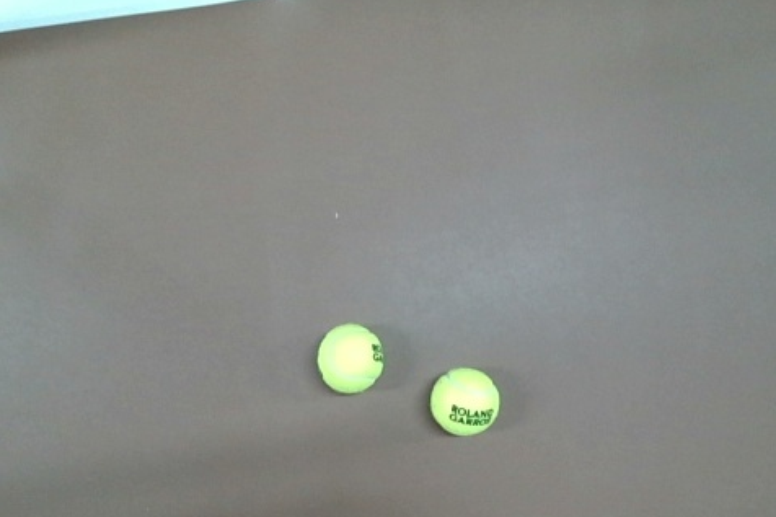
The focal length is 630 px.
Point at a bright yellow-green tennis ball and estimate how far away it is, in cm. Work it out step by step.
Position in the image: (349, 357)
Edge pixels: (326, 383), (374, 334)
Apparent span = sqrt((374 - 326)^2 + (383 - 334)^2) = 69 px
Physical span: about 6.7 cm
Distance from the camera = focal length * physical span / apparent span = 630 * 6.7 / 69 = 61.2 cm
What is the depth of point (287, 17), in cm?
66.7
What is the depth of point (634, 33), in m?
0.661
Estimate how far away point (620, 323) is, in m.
0.662
